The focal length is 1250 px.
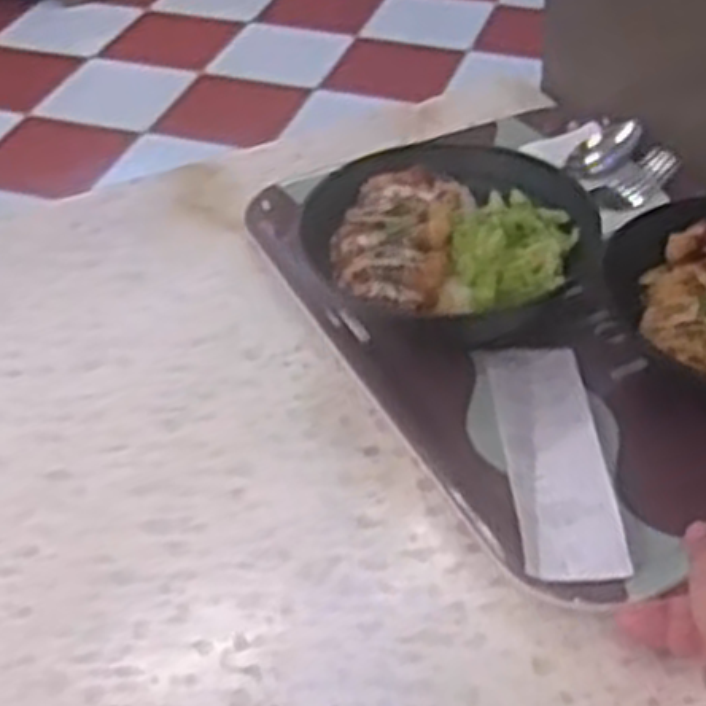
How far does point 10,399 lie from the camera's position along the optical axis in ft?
2.551

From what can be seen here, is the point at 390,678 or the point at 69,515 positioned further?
the point at 69,515

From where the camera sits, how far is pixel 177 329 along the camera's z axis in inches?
32.30

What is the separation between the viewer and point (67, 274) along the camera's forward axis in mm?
875

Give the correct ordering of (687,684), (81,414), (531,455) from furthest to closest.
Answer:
(81,414)
(531,455)
(687,684)

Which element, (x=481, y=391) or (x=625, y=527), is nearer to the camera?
(x=625, y=527)

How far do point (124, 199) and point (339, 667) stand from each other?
44.7cm

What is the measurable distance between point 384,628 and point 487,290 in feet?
0.677

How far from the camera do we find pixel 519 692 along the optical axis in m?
0.601

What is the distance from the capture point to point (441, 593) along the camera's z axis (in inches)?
25.42

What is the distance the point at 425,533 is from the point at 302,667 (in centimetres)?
10.2

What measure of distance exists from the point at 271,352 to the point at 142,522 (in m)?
0.150

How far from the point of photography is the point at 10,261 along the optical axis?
88.5 cm

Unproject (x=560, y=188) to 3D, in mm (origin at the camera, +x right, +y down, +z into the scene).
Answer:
(133, -105, 787)

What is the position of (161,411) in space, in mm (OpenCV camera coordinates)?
(-113, 33, 761)

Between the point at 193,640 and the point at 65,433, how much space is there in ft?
0.580

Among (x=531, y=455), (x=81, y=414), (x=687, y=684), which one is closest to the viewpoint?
(x=687, y=684)

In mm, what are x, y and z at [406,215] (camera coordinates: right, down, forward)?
(33, -86, 773)

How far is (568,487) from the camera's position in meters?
0.660

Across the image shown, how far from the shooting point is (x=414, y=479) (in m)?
0.702

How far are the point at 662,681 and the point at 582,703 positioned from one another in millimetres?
41

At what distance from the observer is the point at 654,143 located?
901 mm
